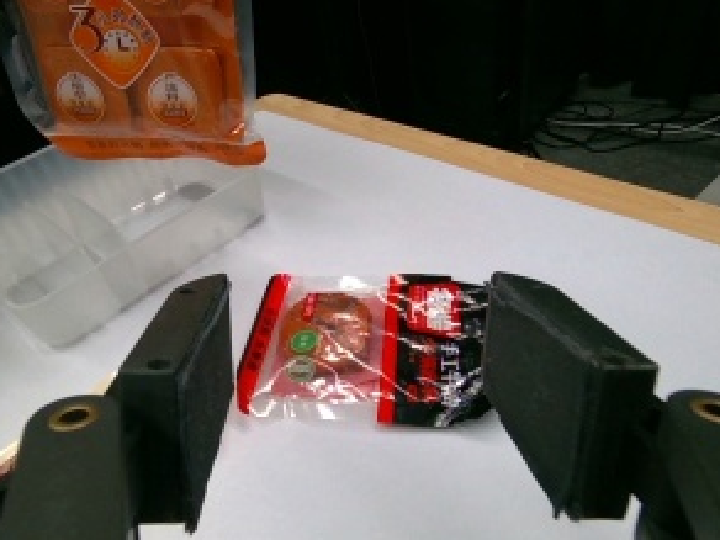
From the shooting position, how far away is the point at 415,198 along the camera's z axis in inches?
18.50

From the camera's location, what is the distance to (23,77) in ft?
1.177

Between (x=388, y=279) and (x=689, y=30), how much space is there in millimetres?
1959

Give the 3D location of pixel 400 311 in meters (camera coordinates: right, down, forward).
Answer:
(0.025, 0.027, 0.343)

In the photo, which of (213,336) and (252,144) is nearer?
(213,336)

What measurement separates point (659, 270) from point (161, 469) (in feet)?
1.223

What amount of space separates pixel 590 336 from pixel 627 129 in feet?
6.727

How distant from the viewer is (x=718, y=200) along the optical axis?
1.457 metres

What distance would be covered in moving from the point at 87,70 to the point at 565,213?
366mm

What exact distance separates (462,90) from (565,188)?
132.5 centimetres

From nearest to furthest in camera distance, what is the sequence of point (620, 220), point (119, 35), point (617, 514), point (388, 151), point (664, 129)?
point (617, 514) < point (119, 35) < point (620, 220) < point (388, 151) < point (664, 129)

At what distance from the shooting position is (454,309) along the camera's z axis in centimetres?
34.4

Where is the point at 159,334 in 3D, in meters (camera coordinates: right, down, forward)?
(-0.030, 0.010, 0.078)

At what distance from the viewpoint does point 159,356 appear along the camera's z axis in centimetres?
7.1

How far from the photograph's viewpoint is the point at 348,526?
25.6cm

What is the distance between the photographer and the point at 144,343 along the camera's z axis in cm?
7.5

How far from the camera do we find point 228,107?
36.9 cm

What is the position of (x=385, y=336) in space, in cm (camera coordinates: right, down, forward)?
(1.5, 4.0, 32.6)

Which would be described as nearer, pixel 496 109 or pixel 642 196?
pixel 642 196

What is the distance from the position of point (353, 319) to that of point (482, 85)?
151.0 cm

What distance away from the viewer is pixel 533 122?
1.811 m

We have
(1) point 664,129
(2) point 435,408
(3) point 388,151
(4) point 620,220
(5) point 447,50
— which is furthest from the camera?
(1) point 664,129

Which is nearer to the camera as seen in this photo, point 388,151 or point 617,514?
point 617,514
